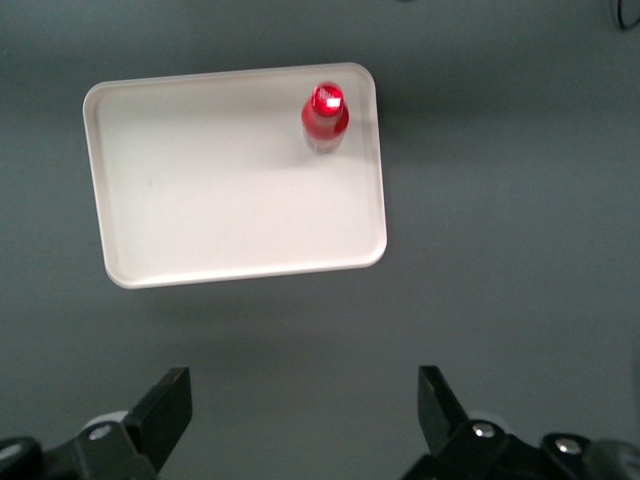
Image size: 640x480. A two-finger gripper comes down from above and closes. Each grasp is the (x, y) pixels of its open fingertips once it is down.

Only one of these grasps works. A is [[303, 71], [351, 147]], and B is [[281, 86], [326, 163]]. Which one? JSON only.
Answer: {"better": "A", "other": "slips"}

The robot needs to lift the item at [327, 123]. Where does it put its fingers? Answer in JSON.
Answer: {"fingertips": [[294, 106], [356, 125]]}

